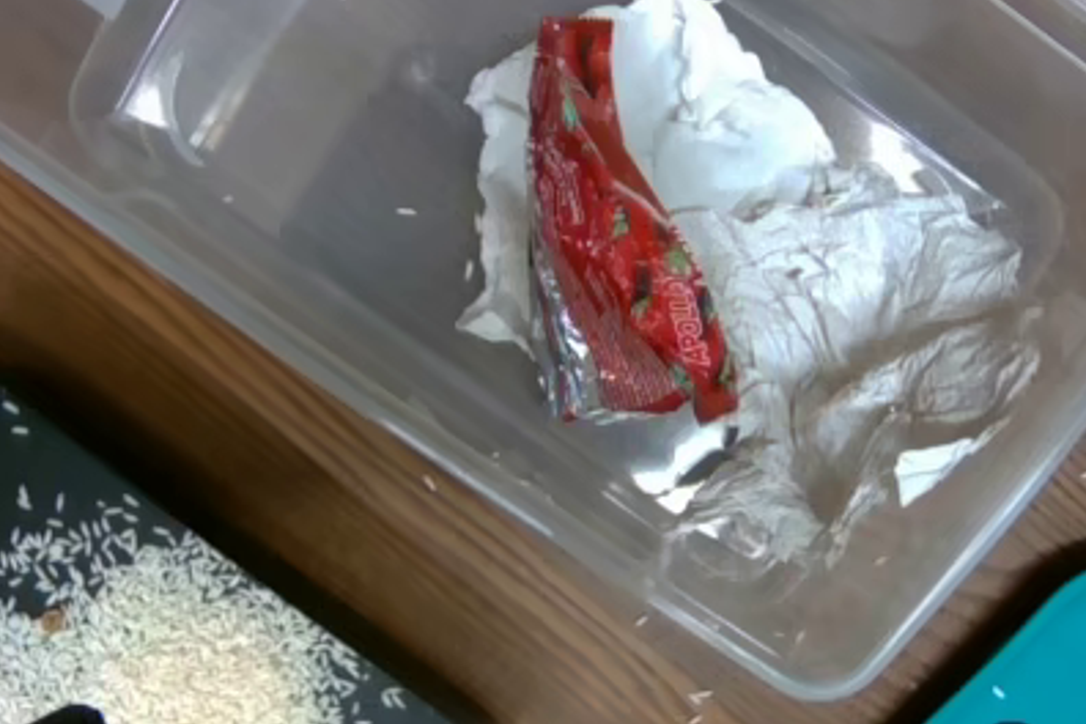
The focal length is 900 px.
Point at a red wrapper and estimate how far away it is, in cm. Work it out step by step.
Location: (632, 341)
Opposite edges: (579, 21), (645, 413)
Size in the image = √((645 - 579)² + (413 - 21)²) = 398 px
Real size ≈ 12.1 cm
Distance from the camera = focal length × real size / size in the image = 900 × 12.1 / 398 = 27.4 cm
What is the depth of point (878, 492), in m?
0.261
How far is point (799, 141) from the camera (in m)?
0.305
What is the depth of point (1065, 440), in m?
0.225
